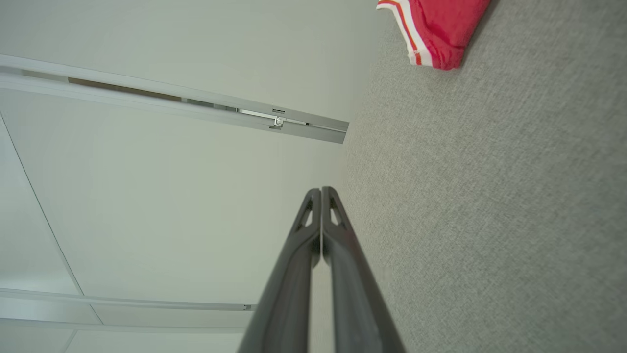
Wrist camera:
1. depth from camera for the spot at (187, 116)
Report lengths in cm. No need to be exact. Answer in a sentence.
Seen from the camera, the spot at (187, 116) lies at a depth of 67 cm.
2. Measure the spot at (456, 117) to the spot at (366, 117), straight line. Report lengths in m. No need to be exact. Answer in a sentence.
distance from the spot at (456, 117) to the spot at (366, 117) is roughly 0.17 m
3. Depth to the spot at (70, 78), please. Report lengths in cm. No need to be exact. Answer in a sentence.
Relative to the camera, the spot at (70, 78) sits at a depth of 58 cm.
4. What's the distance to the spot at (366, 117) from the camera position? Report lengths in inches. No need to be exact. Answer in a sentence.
Seen from the camera, the spot at (366, 117) lies at a depth of 14 in.
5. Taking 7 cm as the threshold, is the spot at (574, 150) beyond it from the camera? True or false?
True.
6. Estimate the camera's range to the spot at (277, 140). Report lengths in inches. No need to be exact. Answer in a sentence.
From the lens, the spot at (277, 140) is about 30 in away.
